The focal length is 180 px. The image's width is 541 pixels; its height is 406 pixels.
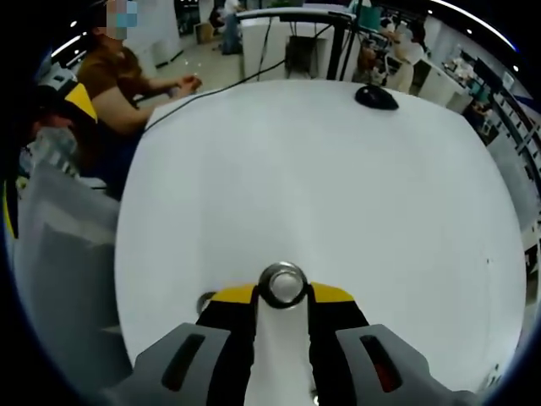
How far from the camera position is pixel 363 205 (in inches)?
7.42

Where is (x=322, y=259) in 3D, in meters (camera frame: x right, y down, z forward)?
(0.044, 0.050, 0.163)

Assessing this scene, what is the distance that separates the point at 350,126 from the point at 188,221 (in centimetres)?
26.8

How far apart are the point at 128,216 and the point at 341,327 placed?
25.9 centimetres

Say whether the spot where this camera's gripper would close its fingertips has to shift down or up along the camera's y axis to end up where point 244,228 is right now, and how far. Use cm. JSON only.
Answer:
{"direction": "up", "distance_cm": 4.0}

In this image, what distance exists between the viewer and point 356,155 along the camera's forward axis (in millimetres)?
221

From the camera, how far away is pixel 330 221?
18.0 cm

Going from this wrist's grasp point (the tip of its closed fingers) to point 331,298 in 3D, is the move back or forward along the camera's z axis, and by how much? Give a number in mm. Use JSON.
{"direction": "back", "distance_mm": 44}

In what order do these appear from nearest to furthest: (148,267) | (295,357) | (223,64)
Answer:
(295,357) → (148,267) → (223,64)

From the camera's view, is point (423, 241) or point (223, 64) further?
point (223, 64)

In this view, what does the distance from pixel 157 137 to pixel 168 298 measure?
0.833 ft

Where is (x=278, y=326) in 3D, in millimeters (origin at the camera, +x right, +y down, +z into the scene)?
(2, 108, 135)

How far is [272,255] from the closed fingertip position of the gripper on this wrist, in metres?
0.04

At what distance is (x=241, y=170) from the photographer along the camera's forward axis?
0.21 metres

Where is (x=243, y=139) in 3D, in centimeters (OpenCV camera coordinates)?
(-4.4, -9.1, 23.0)

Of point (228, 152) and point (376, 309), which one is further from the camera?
point (228, 152)

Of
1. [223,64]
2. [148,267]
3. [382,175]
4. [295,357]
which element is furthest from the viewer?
[223,64]

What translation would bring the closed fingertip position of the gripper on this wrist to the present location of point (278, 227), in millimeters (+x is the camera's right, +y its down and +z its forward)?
(-2, -41, 51)

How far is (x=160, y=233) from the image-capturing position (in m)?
0.17

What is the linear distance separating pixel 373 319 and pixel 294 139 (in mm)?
237

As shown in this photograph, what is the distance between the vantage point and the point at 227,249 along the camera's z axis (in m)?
0.17

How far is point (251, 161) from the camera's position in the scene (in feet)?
0.70

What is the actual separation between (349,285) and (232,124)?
0.855 feet

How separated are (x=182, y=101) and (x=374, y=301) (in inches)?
18.12

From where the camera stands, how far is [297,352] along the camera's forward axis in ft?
0.40

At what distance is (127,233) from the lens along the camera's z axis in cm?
16.9
